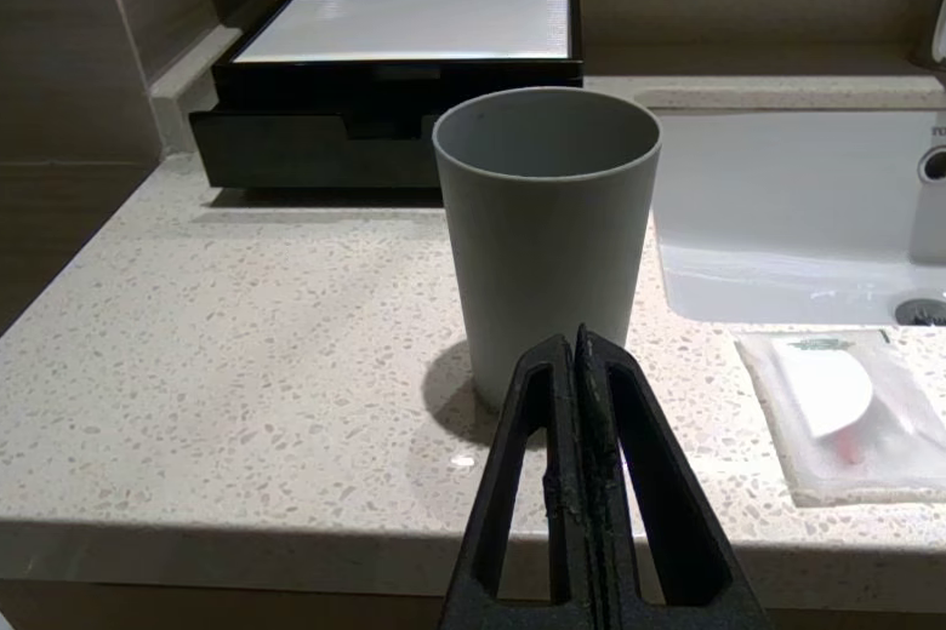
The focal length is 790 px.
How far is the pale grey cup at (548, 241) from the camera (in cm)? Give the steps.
True span ~ 6.6 cm
Endpoints: (453, 258), (647, 225)
Span in pixels = sqrt((647 - 453)**2 + (258 - 225)**2) = 197 px
Distance = focal length * true span / span in pixels = 790 * 6.6 / 197 = 26.5 cm
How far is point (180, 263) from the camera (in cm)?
41.5
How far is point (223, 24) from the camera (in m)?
0.598
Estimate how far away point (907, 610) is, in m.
0.287
